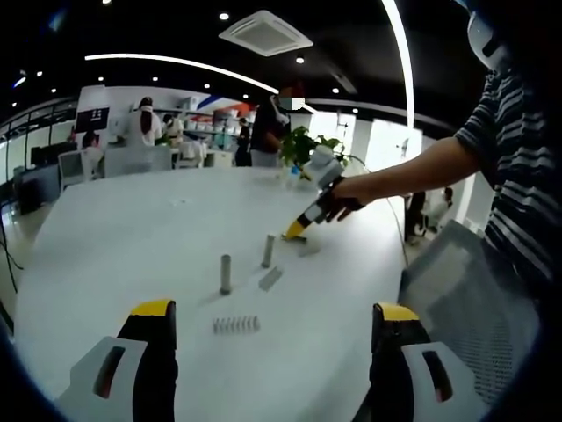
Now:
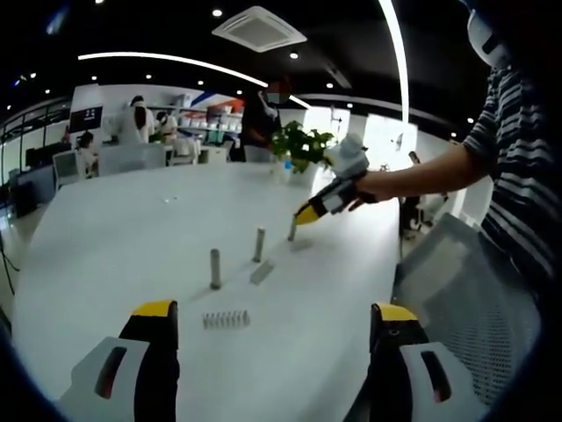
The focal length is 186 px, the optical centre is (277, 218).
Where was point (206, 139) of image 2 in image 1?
[212, 142]
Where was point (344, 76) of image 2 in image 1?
[350, 81]
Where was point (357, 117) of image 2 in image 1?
[363, 122]
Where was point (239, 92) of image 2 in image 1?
[245, 96]
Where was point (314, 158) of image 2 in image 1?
hidden
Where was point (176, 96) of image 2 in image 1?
[183, 99]
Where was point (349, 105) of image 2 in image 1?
[355, 111]
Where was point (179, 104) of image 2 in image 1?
[185, 107]
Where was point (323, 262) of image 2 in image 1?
[330, 268]
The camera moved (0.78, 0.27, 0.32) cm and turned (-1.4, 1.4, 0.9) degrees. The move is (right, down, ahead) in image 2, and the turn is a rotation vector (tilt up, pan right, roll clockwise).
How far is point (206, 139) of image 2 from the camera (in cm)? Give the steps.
Match in image 1: (212, 142)
Lens distortion: too large to triangulate
Depth by eye ≈ 385.7 cm
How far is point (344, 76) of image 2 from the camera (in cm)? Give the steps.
Match in image 1: (350, 81)
Lens distortion: too large to triangulate
Depth by eye ≈ 305.5 cm
